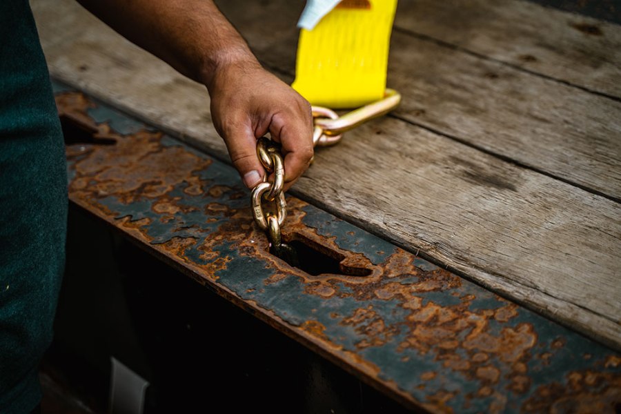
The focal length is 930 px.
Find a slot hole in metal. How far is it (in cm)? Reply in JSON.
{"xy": [320, 258], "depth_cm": 96.6}
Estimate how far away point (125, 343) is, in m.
1.266
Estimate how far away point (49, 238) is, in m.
0.922
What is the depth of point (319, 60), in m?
1.126
